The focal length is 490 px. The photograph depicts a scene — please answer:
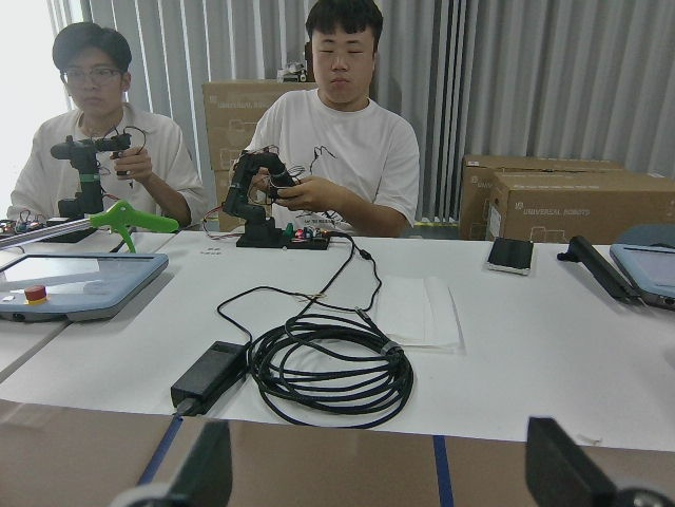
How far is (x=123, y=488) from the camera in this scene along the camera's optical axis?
384 millimetres

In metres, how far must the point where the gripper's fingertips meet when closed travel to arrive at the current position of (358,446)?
0.285

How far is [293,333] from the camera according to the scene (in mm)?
718

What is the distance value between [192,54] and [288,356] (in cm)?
291.4

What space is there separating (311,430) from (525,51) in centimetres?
305.0

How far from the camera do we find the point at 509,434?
540 millimetres

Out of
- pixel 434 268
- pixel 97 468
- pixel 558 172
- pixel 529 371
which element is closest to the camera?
pixel 97 468

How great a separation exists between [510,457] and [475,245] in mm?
679

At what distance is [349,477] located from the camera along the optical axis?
1.288 feet

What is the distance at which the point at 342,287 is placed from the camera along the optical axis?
869mm

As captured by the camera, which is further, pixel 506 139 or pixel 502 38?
pixel 506 139

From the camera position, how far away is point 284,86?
105.31 inches

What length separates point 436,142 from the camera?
3138 mm

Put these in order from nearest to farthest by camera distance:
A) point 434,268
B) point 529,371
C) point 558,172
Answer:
point 529,371, point 434,268, point 558,172

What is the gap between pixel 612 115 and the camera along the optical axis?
2993mm

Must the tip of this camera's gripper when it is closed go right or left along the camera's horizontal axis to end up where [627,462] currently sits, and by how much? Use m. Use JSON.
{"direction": "right", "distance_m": 0.226}

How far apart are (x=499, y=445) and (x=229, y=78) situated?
3.075 m

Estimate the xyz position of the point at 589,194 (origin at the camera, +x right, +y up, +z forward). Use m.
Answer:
(1.222, 0.287, 2.402)

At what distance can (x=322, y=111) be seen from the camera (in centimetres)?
139.9

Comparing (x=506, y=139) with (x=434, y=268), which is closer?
(x=434, y=268)

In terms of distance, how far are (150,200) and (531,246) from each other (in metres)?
1.055

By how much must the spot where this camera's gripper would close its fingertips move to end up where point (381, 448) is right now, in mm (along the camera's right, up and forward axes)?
(24, -110, 262)

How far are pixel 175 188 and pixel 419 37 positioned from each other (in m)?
2.061

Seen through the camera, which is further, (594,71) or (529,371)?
(594,71)

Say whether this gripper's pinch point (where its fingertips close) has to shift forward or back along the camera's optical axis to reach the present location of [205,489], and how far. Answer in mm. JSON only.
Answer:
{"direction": "back", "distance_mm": 42}

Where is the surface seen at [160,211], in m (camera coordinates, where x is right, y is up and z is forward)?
(-0.529, 0.124, 1.453)

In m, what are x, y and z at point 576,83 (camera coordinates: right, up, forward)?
(1.426, 1.021, 2.949)
